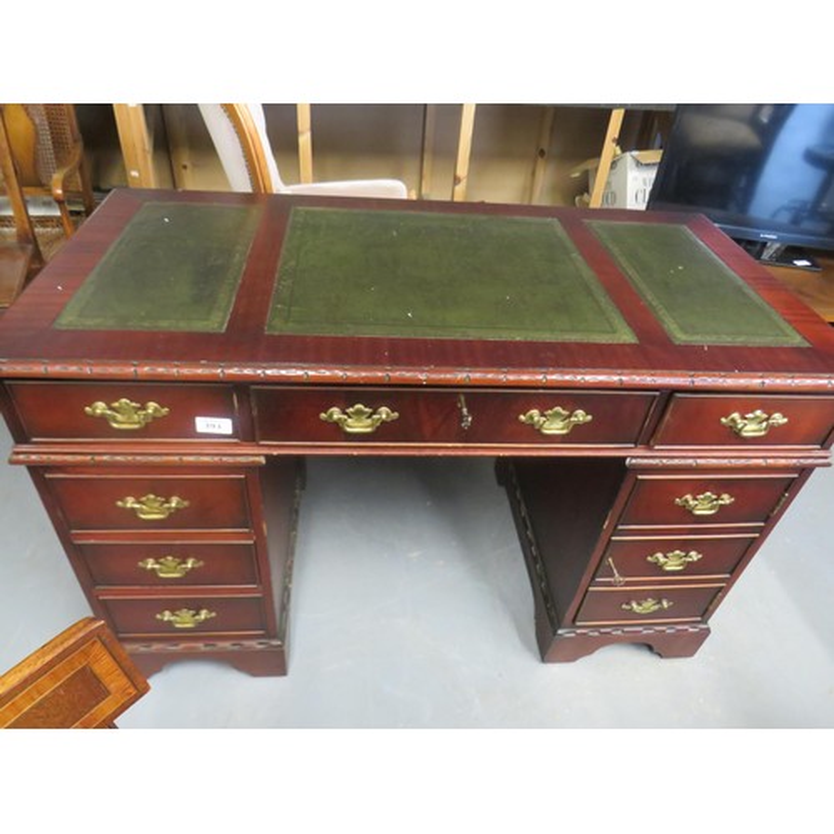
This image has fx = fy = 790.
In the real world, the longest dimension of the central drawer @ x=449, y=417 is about 2 feet.
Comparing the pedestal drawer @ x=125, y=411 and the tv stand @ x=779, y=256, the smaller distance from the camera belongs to the pedestal drawer.
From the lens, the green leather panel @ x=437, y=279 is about 4 feet away.
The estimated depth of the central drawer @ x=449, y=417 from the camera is 4 feet.
